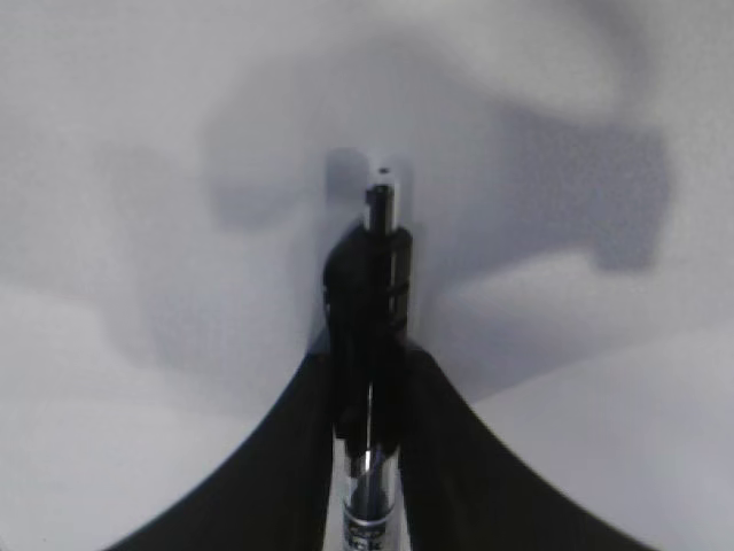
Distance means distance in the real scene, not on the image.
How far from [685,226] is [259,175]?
7.7 centimetres

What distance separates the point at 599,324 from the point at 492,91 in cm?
5.2

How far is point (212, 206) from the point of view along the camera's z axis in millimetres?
100

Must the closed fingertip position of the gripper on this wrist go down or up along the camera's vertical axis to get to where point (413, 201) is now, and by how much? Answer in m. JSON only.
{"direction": "up", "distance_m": 0.035}

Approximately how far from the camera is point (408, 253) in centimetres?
10.1

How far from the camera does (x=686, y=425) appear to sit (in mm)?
125

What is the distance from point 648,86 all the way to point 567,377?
0.059 metres

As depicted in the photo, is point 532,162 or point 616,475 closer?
point 532,162

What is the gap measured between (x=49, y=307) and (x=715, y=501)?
6.10 inches

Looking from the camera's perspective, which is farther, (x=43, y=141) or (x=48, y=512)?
(x=48, y=512)

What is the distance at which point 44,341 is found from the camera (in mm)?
113

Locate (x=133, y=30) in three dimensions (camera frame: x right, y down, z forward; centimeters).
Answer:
(-3.6, -3.4, 8.6)

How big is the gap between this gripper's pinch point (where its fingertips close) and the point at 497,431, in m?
0.033

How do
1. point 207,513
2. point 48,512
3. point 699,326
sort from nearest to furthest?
point 207,513 → point 699,326 → point 48,512

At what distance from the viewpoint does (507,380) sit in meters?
0.118

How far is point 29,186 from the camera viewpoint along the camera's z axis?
3.85 inches

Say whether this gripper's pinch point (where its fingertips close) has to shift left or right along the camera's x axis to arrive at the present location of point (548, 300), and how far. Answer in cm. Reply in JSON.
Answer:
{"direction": "right", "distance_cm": 3.6}

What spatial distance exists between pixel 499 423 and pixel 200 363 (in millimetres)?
65

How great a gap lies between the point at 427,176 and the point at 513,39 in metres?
0.025

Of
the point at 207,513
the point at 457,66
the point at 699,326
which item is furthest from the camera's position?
the point at 699,326

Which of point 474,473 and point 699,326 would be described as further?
point 699,326

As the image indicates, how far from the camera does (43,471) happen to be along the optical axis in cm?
12.9

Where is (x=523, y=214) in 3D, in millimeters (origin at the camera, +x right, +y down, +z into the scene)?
(28, -7, 101)

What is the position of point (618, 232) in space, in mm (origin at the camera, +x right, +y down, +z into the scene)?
(45, -4, 103)

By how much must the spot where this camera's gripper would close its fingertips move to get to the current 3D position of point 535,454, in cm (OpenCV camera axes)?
(3.9, 2.0, 0.7)

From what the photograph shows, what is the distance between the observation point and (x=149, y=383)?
0.118 meters

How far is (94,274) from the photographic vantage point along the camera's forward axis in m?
0.106
